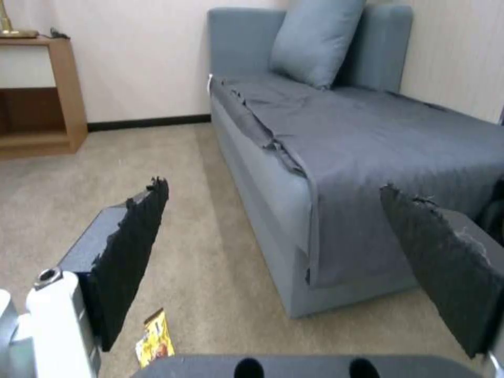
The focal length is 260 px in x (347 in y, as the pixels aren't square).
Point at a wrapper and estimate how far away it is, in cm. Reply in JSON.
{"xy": [155, 338], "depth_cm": 58.5}
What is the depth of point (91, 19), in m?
1.539
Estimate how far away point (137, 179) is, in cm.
120.9
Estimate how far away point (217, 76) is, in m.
1.449
